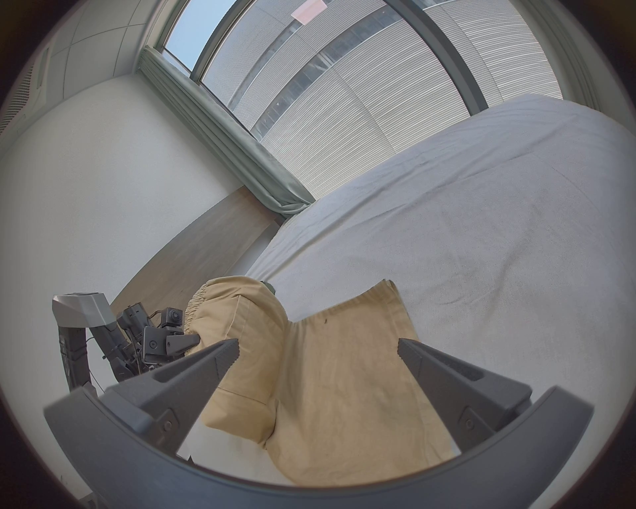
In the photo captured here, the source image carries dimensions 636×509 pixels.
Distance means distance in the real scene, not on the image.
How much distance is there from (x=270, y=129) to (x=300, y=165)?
1.222 ft

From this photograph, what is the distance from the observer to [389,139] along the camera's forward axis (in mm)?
937

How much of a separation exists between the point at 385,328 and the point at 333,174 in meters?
1.228

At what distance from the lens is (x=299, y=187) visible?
4.267 ft

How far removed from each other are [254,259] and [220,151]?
91.6cm

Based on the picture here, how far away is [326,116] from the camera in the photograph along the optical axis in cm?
95.3

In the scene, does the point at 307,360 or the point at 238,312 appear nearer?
the point at 238,312

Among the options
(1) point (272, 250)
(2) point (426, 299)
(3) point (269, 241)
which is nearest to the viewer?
(2) point (426, 299)

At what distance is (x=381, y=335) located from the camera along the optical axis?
21.1cm

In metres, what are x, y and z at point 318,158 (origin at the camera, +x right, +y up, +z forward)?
(0.010, 0.715, 1.167)

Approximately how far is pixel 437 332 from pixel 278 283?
513mm

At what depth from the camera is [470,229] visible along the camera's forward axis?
8.59 inches

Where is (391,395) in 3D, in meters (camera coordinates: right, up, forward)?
(0.081, -0.153, 0.146)

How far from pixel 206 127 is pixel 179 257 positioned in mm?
1031

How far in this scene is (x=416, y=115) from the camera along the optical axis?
78.1 cm

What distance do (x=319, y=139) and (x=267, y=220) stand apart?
29.16 inches

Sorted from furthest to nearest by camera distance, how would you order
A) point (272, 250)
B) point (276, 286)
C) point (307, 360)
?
point (272, 250) → point (276, 286) → point (307, 360)

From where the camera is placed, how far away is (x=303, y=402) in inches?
8.06

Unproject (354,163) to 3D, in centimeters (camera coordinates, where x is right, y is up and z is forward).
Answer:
(26.9, 65.1, 111.9)

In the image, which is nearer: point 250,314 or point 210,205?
point 250,314

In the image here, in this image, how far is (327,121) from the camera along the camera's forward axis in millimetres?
974

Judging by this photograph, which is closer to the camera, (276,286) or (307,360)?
(307,360)

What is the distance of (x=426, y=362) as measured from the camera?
60mm
